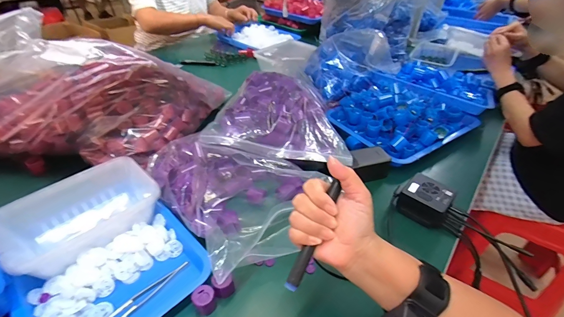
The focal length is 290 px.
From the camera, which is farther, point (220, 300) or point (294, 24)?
point (294, 24)

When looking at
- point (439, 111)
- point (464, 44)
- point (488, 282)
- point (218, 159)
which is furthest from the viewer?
point (464, 44)

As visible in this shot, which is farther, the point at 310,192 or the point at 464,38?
the point at 464,38

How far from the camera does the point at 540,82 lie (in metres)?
1.063

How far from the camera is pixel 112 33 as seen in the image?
2.408m

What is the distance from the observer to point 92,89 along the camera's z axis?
1.931 ft

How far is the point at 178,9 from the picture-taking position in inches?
54.07

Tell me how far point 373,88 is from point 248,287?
59.7cm

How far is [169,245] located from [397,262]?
1.124 ft

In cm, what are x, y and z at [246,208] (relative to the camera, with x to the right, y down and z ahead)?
(-6.7, 9.3, 54.8)

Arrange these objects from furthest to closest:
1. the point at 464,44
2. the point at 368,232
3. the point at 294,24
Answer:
the point at 294,24
the point at 464,44
the point at 368,232

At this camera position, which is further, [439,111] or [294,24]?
[294,24]

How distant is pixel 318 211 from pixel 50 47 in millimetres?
655

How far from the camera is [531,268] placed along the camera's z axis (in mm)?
1340

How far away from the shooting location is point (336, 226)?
315mm

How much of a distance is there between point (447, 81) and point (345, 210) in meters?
0.755

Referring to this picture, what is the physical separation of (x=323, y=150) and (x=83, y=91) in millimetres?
491

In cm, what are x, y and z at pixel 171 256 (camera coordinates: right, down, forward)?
(-17.4, 15.5, 46.2)

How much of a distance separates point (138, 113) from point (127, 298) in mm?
348

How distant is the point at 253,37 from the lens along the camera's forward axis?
4.313 ft

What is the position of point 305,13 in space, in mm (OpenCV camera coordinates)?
(107, -670, 1354)

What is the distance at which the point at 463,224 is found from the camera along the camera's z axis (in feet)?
1.748

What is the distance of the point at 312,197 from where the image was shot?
12.60 inches
